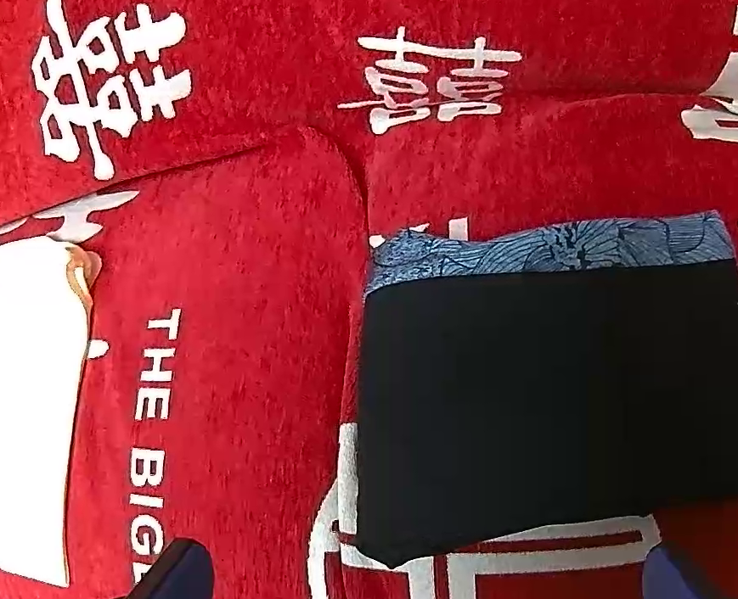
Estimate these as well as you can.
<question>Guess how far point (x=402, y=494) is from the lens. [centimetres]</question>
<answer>29.4 centimetres.</answer>
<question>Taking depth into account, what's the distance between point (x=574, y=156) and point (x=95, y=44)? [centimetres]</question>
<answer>47.0 centimetres.</answer>
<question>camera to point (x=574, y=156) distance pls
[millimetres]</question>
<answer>450 millimetres.</answer>
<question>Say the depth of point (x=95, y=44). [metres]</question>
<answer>0.418 metres.</answer>
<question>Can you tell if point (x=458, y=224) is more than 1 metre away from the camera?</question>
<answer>No.</answer>
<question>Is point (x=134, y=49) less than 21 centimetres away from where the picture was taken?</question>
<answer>No.</answer>
